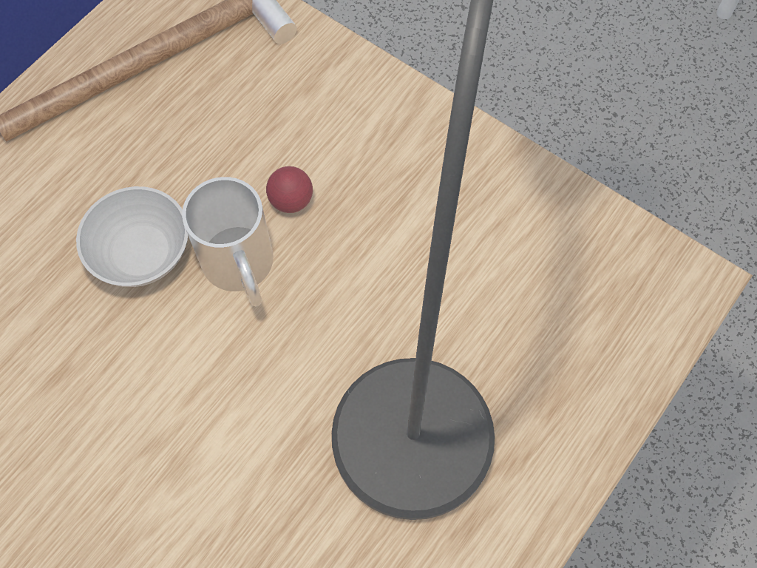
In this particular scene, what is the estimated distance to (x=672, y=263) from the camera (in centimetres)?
84.9

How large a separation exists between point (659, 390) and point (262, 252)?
0.360 metres

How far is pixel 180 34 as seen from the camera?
3.031 feet

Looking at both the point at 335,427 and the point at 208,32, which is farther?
the point at 208,32

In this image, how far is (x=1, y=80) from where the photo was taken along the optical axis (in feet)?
3.725

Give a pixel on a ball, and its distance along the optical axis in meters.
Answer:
[289, 189], 0.834 meters

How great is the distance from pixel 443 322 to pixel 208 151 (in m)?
0.282

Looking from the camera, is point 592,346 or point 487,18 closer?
point 487,18

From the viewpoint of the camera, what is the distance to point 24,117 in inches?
34.87

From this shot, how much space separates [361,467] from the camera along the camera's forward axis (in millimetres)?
755

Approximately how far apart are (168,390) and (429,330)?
1.041 feet

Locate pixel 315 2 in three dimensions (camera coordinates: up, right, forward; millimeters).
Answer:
(533, -120, 1771)

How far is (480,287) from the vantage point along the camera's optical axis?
2.752ft

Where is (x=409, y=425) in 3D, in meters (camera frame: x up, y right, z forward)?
(-0.111, 0.024, 0.734)

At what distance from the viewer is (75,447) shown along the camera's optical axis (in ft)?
2.556

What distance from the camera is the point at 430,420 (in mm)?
770

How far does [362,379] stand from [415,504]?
0.112 meters

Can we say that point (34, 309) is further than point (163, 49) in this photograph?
No
